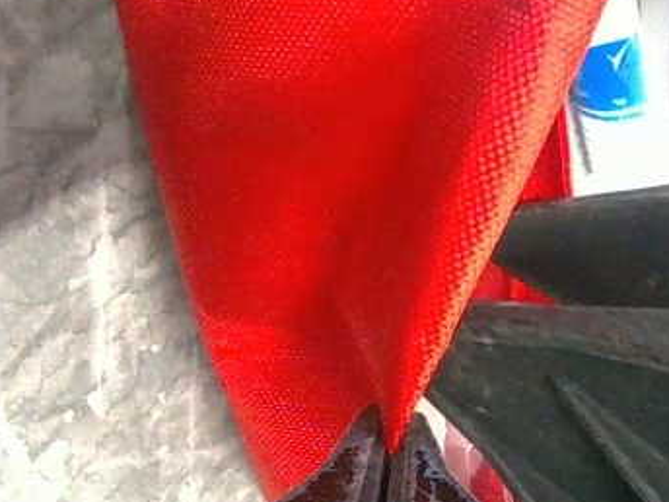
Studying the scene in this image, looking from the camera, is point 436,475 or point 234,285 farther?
point 234,285

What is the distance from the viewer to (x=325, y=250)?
0.159 meters

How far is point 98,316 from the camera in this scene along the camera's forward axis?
20.7 centimetres

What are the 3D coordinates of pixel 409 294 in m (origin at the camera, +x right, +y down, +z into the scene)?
(0.012, 0.007, 0.124)

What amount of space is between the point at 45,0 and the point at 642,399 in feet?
0.511

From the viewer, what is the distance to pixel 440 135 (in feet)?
0.396

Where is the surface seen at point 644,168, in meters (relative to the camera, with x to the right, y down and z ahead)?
(0.168, -0.045, 0.402)

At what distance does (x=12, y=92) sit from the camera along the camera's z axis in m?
0.185

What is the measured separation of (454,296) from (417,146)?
0.027 metres

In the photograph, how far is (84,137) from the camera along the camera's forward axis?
0.197m

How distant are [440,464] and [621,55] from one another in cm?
25.0

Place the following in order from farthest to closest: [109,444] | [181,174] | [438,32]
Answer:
[109,444] > [181,174] > [438,32]

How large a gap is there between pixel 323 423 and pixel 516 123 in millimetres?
100

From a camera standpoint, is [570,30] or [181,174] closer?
[570,30]

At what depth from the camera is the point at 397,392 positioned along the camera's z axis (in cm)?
12.5

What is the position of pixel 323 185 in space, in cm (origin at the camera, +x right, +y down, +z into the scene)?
(-0.2, -1.3, 15.3)

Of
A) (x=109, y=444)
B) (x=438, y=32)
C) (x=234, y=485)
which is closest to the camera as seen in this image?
(x=438, y=32)

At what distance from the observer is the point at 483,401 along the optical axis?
0.128 m

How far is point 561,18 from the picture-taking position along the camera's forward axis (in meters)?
0.106

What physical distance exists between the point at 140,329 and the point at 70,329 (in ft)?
0.064

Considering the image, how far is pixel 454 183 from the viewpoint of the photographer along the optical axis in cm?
11.5

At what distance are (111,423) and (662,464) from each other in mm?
155
